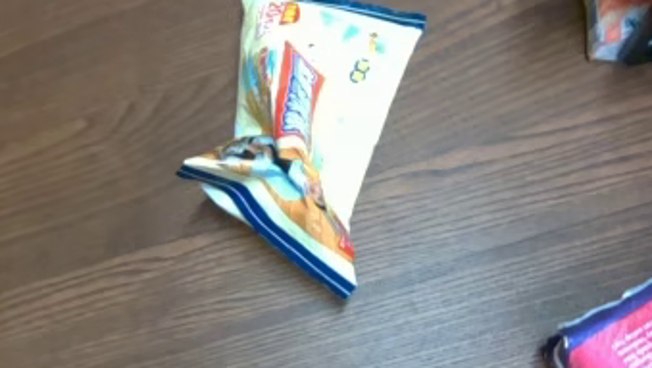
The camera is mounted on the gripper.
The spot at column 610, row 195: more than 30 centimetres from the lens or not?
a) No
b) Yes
b) Yes

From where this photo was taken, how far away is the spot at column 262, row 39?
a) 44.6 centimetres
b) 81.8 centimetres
a) 44.6 centimetres

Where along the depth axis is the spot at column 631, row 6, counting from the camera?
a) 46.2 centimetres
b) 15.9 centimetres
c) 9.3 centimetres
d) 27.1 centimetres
a) 46.2 centimetres

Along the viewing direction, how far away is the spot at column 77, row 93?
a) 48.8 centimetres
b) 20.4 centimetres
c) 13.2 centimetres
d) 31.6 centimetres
a) 48.8 centimetres

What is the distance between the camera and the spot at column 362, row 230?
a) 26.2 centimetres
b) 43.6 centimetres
b) 43.6 centimetres

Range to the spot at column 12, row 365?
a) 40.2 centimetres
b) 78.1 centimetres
a) 40.2 centimetres

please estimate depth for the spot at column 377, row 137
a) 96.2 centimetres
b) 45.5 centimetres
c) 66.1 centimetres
b) 45.5 centimetres

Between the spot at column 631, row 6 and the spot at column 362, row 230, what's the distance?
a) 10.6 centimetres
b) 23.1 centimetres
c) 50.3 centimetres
b) 23.1 centimetres

